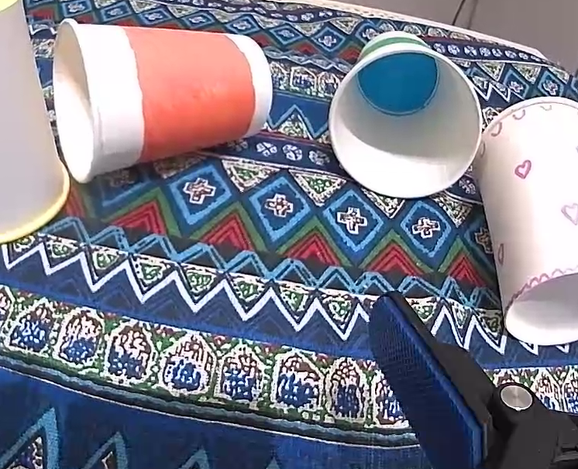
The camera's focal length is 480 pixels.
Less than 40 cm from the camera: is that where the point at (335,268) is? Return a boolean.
True
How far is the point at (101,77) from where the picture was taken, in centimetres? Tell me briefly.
Roughly 16.5 cm.
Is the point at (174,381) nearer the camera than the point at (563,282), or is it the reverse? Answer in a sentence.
The point at (174,381) sits closer.
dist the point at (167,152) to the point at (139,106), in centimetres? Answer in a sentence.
It comes to 3.1 cm.
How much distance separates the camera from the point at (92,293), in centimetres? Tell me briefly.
About 16.5 cm.
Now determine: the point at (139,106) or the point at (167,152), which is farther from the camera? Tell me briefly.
Farther: the point at (167,152)
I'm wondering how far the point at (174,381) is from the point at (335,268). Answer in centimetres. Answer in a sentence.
It's about 8.3 cm.
